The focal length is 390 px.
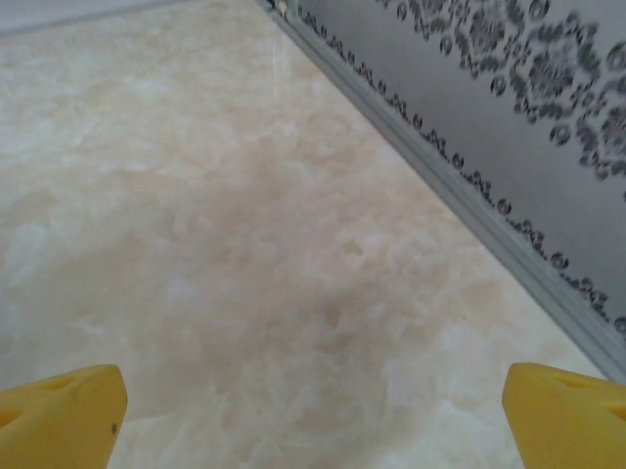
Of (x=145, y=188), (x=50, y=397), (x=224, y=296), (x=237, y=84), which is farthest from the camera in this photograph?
(x=237, y=84)

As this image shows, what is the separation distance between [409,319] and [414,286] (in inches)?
0.89

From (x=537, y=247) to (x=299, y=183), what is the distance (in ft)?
0.626

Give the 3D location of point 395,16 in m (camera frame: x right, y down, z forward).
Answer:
(0.074, -0.200, 0.342)

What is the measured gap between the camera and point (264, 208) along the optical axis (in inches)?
10.36

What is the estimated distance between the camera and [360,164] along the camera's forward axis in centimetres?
29.2

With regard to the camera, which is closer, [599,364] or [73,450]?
[73,450]

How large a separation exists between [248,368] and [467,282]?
0.142 m

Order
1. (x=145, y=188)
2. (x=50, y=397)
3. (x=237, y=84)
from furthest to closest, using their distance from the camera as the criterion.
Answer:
(x=237, y=84), (x=145, y=188), (x=50, y=397)

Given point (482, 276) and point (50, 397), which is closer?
point (50, 397)

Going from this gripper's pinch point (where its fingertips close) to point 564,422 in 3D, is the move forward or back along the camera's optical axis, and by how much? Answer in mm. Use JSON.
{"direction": "back", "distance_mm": 21}

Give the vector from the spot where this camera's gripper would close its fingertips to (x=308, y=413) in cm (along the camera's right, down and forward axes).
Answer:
(-0.3, 5.3, 10.0)

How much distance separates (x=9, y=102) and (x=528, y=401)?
39.6 centimetres

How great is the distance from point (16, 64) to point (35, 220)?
0.603ft

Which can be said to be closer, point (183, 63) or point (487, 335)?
point (487, 335)

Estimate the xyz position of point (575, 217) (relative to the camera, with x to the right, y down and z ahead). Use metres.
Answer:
(0.181, -0.015, 0.263)

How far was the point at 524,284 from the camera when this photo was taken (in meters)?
0.245

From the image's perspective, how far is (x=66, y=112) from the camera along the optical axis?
0.998 feet

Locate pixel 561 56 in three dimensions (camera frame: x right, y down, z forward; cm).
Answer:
(15.2, -11.2, 23.3)

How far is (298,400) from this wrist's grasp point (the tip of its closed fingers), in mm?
114

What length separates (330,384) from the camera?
0.202 m

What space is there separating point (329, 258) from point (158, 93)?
0.211 meters

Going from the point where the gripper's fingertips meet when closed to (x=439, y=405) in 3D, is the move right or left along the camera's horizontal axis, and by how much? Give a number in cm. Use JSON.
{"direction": "right", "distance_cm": 6.5}

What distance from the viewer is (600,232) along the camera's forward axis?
0.252 meters

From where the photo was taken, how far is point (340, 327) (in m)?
0.220

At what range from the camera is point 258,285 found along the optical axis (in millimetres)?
231

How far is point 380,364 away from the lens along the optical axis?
0.685ft
